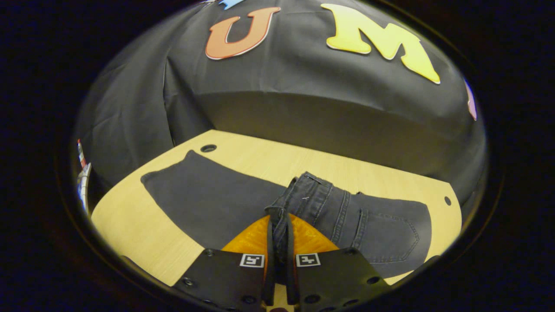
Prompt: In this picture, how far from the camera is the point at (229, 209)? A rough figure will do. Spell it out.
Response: twenty-one centimetres

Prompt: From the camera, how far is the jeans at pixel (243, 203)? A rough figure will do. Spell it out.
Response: twenty-two centimetres

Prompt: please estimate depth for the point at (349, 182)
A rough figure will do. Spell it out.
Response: thirty-one centimetres

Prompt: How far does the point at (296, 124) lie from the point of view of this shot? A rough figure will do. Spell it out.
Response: forty-one centimetres

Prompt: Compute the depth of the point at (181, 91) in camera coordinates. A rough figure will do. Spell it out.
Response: forty-eight centimetres

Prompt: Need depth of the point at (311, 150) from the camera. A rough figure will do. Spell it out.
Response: forty-five centimetres

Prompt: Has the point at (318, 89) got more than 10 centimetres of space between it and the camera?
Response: yes

